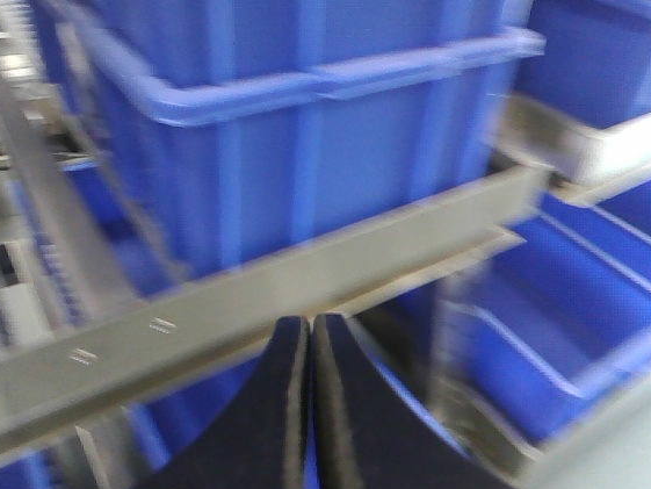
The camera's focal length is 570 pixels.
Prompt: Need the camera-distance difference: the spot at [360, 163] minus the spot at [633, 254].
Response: Approx. -662 millimetres.

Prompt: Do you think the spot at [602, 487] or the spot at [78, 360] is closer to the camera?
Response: The spot at [78, 360].

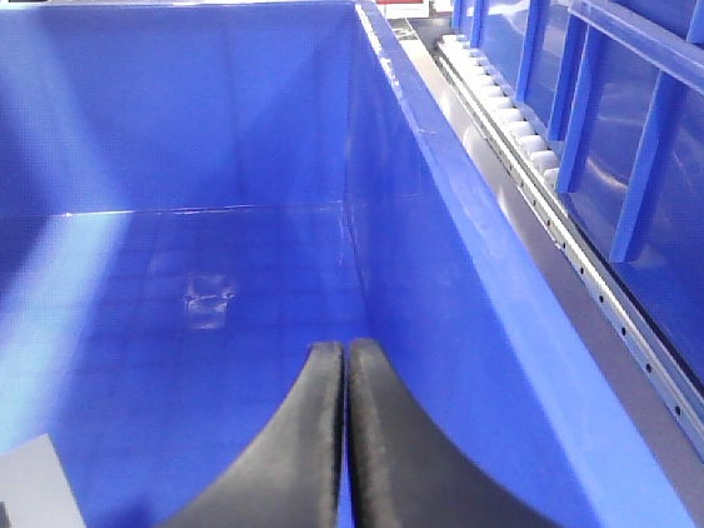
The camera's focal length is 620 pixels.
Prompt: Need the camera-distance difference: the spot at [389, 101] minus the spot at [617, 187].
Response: Approx. -137 millimetres.

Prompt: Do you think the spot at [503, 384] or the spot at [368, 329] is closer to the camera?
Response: The spot at [503, 384].

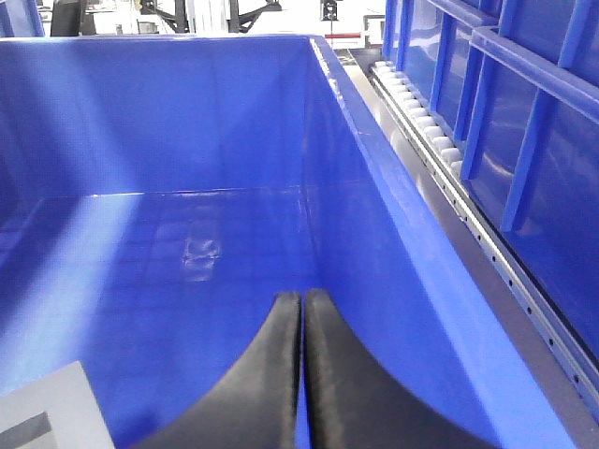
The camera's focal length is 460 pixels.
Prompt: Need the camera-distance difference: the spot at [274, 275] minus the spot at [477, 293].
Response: Approx. 250 millimetres.

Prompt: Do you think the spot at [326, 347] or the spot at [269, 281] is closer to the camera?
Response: The spot at [326, 347].

